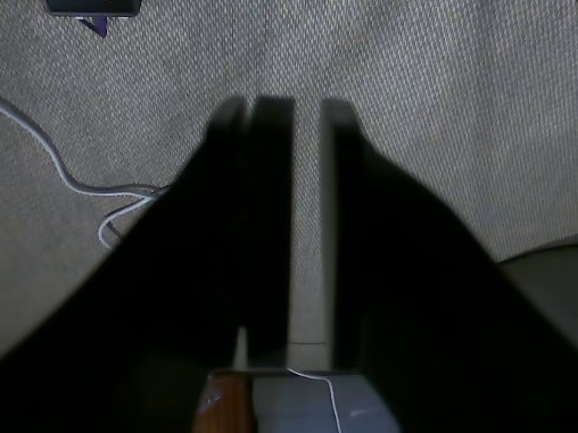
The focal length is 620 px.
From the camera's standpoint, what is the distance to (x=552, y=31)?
2.471 feet

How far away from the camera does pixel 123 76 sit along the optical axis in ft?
2.541

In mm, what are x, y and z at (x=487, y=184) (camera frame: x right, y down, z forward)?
(302, -49, 942)

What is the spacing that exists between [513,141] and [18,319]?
906 millimetres

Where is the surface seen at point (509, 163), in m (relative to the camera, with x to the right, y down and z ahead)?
(0.323, -0.079, 0.908)

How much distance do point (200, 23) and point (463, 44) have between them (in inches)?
12.64

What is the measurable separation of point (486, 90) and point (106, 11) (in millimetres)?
484

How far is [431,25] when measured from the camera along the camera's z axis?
2.427 ft

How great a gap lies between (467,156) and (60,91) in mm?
561

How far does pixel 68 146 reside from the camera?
85.6 centimetres

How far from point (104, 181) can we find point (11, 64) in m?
0.211

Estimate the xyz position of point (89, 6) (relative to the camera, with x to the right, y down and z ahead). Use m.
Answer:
(-0.198, -0.210, 0.615)

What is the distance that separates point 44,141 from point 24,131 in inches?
1.13

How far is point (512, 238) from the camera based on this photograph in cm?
103.7

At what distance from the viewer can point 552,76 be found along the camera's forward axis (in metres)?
0.802

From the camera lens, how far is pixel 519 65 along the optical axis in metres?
0.784

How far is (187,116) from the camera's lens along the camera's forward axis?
2.700ft

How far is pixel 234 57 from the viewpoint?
2.492 feet
